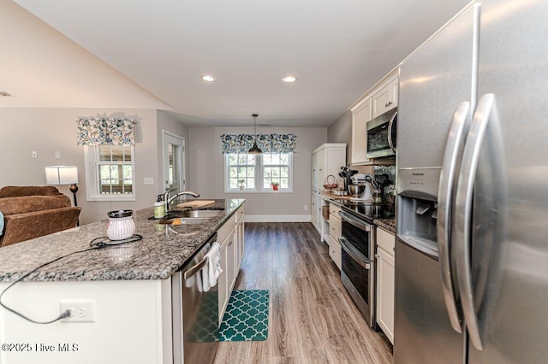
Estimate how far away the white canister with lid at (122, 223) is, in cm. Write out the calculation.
Edge pixels: (120, 209), (120, 240)
Physical size ≈ 16.1 cm
Apparent size = 240 - 209 = 31 px
Focal length ≈ 230 px
Depth = focal length * physical size / apparent size = 230 * 16.1 / 31 = 119.5 cm
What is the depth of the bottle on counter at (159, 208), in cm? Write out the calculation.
Edge pixels: (159, 194), (159, 218)
Physical size ≈ 20.1 cm
Apparent size = 218 - 194 = 24 px
Depth = focal length * physical size / apparent size = 230 * 20.1 / 24 = 192.6 cm
